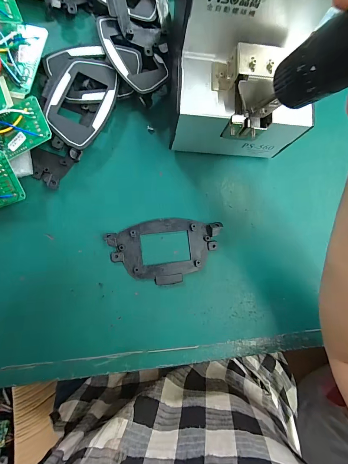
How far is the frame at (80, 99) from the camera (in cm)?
26.8
